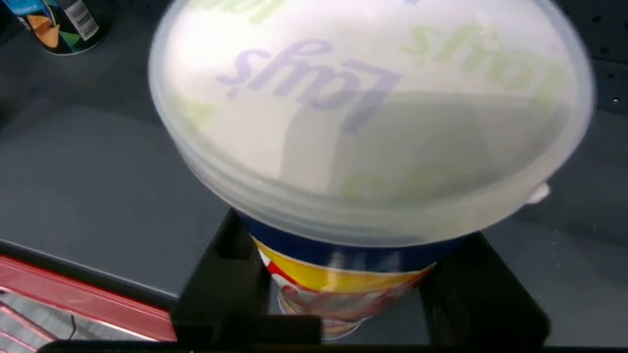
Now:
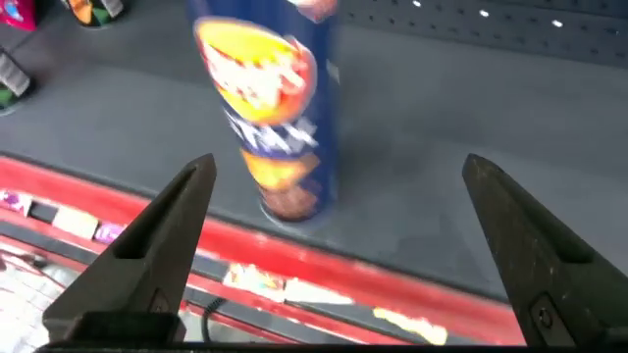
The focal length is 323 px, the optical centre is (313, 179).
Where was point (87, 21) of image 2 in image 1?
[54, 45]
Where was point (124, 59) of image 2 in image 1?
[101, 97]
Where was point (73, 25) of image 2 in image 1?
[36, 49]
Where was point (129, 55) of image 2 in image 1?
[107, 91]
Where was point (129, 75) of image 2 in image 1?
[107, 119]
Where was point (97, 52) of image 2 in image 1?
[67, 86]
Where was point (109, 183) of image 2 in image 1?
[82, 280]
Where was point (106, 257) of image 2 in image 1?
on the gripper
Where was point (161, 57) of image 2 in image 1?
[148, 95]
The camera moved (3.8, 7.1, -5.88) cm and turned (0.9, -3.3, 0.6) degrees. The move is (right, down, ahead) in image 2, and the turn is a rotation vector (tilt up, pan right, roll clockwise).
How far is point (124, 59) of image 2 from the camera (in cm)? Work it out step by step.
Match in image 1: (101, 97)
Lens distortion: small
Corrected for the turn = (101, 97) rotated by (-0.9, 3.3, -0.6) degrees = (127, 107)
Parallax in y = 107 - 59 = 48 px
Pixels from centre = 107 - 179 = -72 px
Depth = (focal length × move down - pixels from centre × move ahead) / parallax = (323 × 7.1 - (-72) × (-5.88)) / 48 = (2293.3 - 423.36) / 48 = 1869.94 / 48 = 39.0 cm
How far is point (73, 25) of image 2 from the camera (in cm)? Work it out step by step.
Match in image 1: (36, 49)
Lens distortion: small
Corrected for the turn = (36, 49) rotated by (-0.9, 3.3, -0.6) degrees = (67, 63)
Parallax in y = 63 - 25 = 38 px
Pixels from centre = 63 - 179 = -116 px
Depth = (focal length × move down - pixels from centre × move ahead) / parallax = (323 × 7.1 - (-116) × (-5.88)) / 38 = (2293.3 - 682.08) / 38 = 1611.22 / 38 = 42.4 cm
